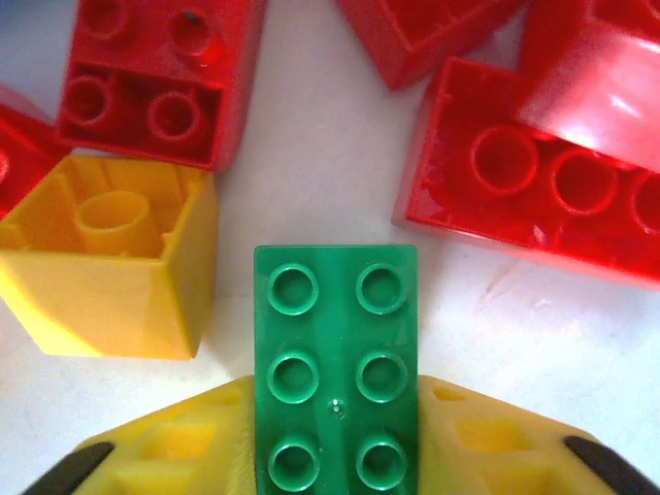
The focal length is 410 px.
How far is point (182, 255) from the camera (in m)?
0.074
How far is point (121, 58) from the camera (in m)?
0.075
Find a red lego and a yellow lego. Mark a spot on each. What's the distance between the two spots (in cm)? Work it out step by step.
Red lego: pixel (161, 74), depth ≈ 7.5 cm
Yellow lego: pixel (108, 244), depth ≈ 7.3 cm
Difference in the image plane ≈ 3.3 cm
Depth difference = 7.5 - 7.3 = 0.2 cm
Total distance = √(difference in the image plane² + depth difference²) = √(3.3² + 0.2²) = 3.3 cm
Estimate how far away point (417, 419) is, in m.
0.077
